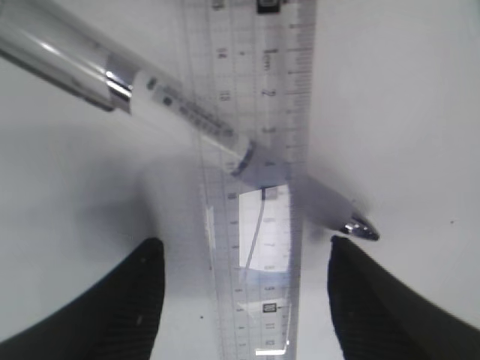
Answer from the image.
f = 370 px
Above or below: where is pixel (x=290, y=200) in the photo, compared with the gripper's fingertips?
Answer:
above
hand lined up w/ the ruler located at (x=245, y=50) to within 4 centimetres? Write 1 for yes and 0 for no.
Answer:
0
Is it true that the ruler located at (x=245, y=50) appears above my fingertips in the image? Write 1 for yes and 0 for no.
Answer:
1
